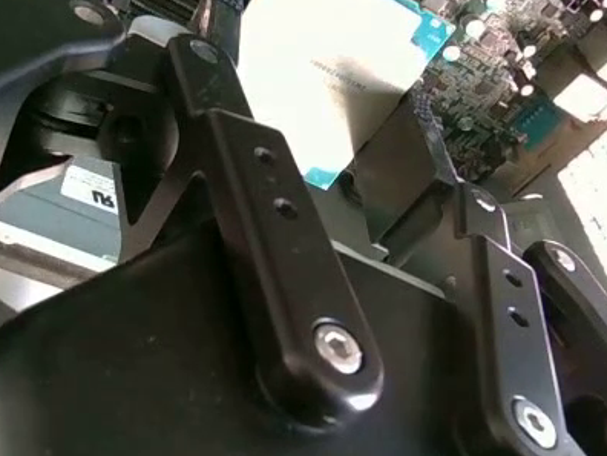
The camera is separated from the surface at (502, 69) by 313mm.
In this photo, of the surface at (482, 82) and the surface at (308, 235), the more distant one is the surface at (482, 82).
The surface at (230, 155) appears at a camera distance of 77mm.
Of the surface at (69, 298) and the surface at (80, 28), the camera is closer to the surface at (69, 298).
The z-distance from the camera to the surface at (572, 95) is 291mm.
